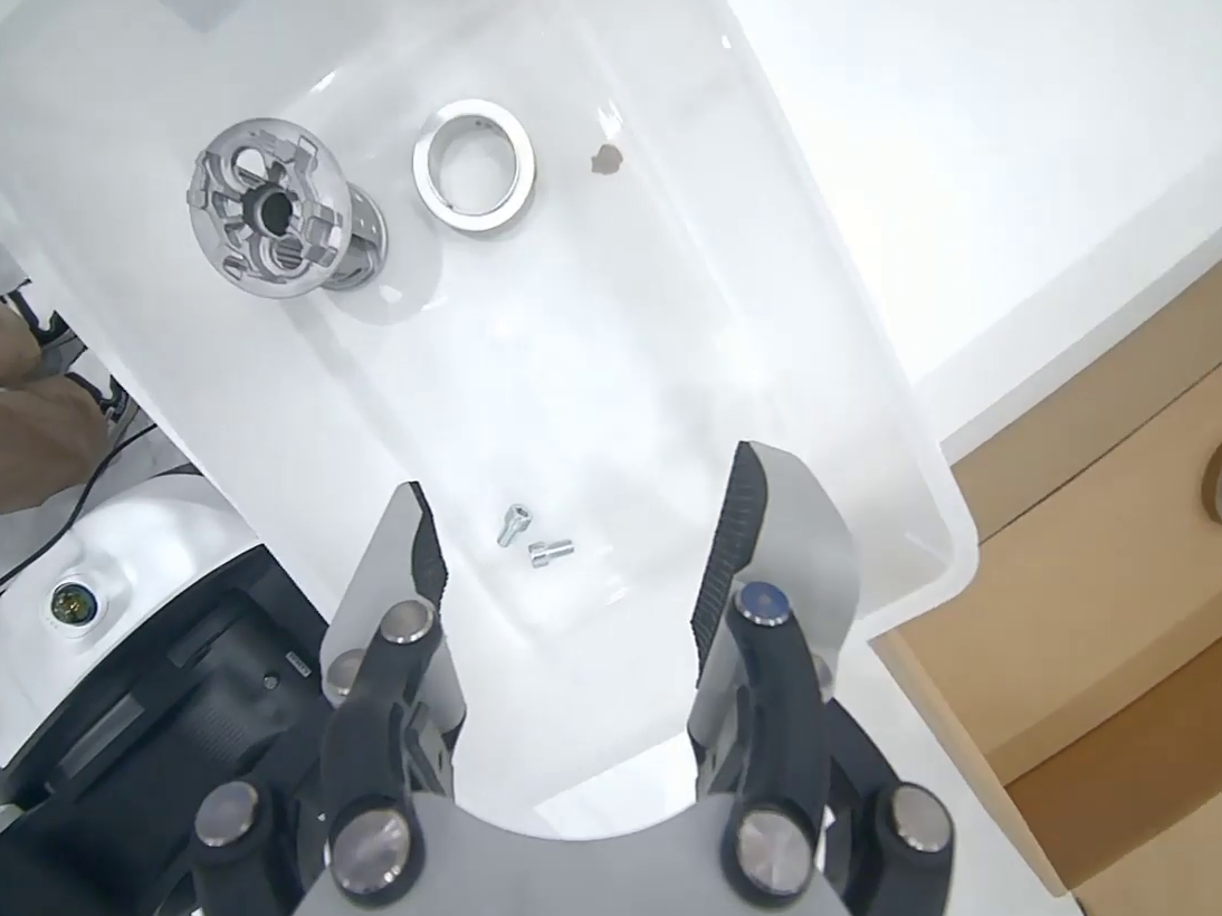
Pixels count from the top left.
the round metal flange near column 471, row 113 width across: 0.049 metres
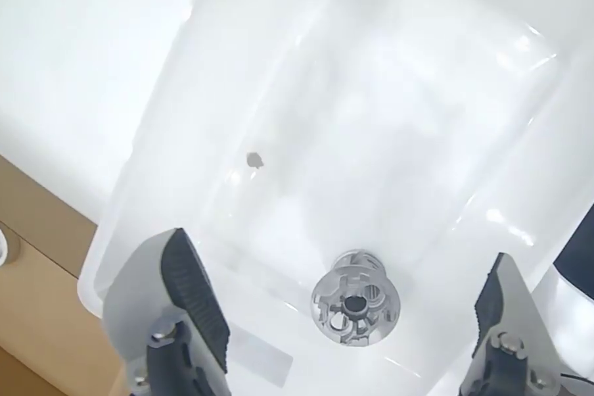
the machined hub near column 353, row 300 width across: 0.050 metres
